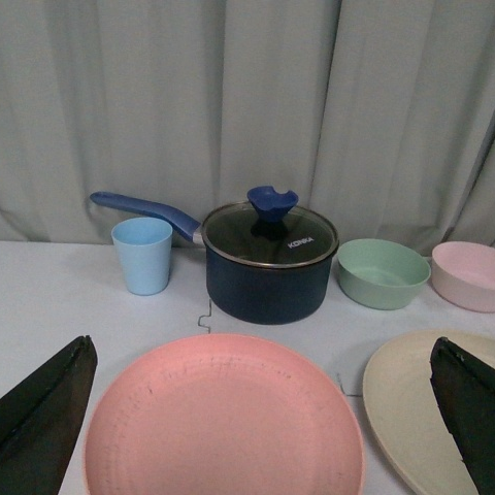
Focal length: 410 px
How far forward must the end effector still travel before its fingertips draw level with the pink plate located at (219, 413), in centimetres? 18.4 cm
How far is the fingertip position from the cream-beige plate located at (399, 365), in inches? 15.4 in
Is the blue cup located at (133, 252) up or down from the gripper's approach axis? Down
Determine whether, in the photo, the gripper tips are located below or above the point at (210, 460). Above
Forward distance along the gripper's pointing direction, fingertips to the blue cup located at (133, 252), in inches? 14.1 in
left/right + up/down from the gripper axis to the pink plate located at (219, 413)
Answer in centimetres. 0.7 cm to the left and 25.6 cm down
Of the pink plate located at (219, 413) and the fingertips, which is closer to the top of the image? The fingertips
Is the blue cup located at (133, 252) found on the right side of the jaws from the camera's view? No
